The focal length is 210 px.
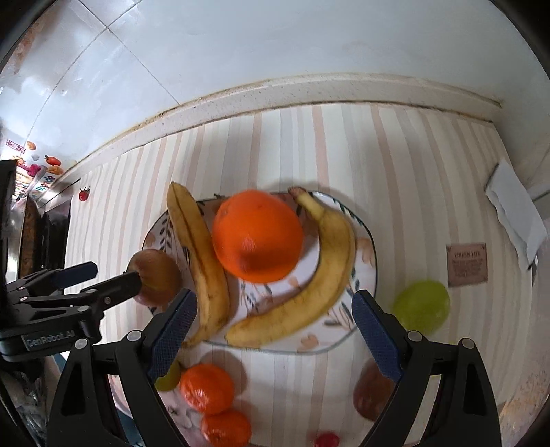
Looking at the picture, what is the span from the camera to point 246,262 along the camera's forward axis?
0.504 ft

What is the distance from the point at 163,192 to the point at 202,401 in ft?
0.933

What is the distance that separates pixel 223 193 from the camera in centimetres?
25.9

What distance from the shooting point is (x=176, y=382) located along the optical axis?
0.198m

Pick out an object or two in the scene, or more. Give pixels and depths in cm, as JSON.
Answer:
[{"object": "green fruit", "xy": [421, 306], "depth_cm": 14.3}, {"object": "large orange", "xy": [257, 236], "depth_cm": 15.1}]

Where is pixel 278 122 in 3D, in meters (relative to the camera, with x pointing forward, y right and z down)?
(0.263, 0.007, -0.152)

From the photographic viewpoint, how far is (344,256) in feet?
0.552

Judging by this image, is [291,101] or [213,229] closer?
[213,229]

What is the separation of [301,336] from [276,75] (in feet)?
1.017

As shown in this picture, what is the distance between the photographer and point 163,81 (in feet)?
0.690

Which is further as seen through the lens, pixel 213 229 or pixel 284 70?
pixel 284 70

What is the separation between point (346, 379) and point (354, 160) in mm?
247

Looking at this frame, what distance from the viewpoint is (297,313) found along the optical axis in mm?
172

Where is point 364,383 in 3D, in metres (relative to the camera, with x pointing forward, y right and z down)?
(0.147, 0.085, 0.139)

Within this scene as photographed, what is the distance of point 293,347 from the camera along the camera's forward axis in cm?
18.1

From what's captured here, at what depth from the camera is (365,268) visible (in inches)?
7.09

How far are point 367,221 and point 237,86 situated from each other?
0.246m

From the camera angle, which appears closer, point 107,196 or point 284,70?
point 284,70
